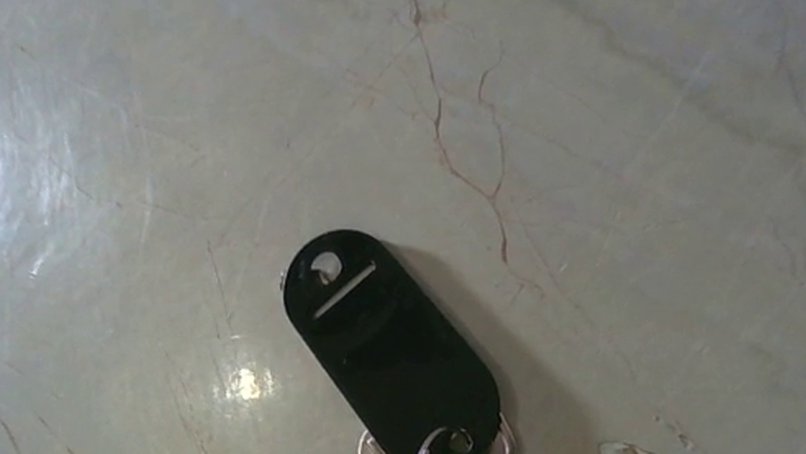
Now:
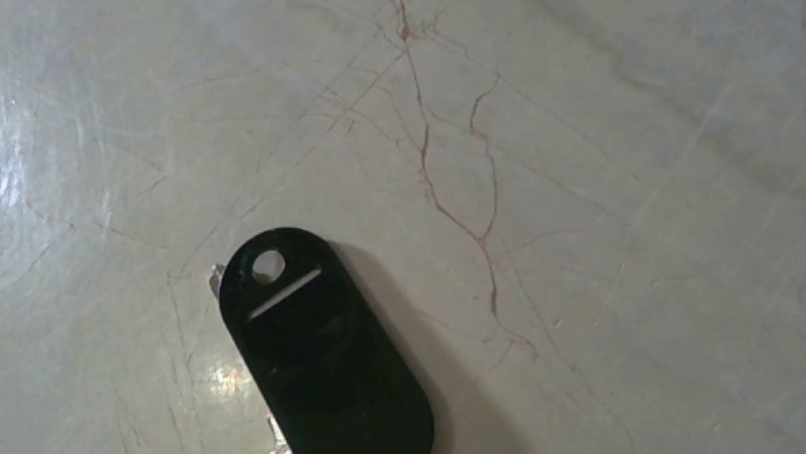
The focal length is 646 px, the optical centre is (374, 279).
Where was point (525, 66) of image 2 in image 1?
[526, 42]
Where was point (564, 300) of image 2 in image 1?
[567, 247]
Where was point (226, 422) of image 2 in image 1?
[266, 370]
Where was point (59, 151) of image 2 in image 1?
[105, 138]
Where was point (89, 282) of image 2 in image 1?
[136, 254]
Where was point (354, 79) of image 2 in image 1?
[372, 61]
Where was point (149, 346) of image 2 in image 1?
[194, 307]
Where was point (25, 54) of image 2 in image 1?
[70, 53]
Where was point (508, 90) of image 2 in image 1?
[512, 65]
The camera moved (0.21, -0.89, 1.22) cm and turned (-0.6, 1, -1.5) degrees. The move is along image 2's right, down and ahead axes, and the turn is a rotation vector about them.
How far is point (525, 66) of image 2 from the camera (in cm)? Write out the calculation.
Match in image 1: (526, 42)
Lens distortion: small
With the camera's turn undone = (526, 42) rotated by (0.6, -1, 1.5) degrees = (521, 39)
Disparity in y = 39 − 66 = -27 px
Pixels from centre = 39 − 279 = -240 px
Depth = (focal length × move down − pixels from centre × move ahead) ÷ disparity = (646 × (-0.89) − (-240) × 1.22) ÷ (-27) = (-574.94 − (-292.8)) ÷ (-27) = -282.14 ÷ (-27) = 10.4 cm
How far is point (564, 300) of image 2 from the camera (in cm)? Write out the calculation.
Match in image 1: (567, 247)
Lens distortion: small
With the camera's turn undone = (567, 247) rotated by (0.6, -1, 1.5) degrees = (556, 245)
Disparity in y = 245 − 300 = -55 px
Pixels from centre = 245 − 279 = -34 px
Depth = (focal length × move down − pixels from centre × move ahead) ÷ disparity = (646 × (-0.89) − (-34) × 1.22) ÷ (-55) = (-574.94 − (-41.48)) ÷ (-55) = -533.46 ÷ (-55) = 9.7 cm
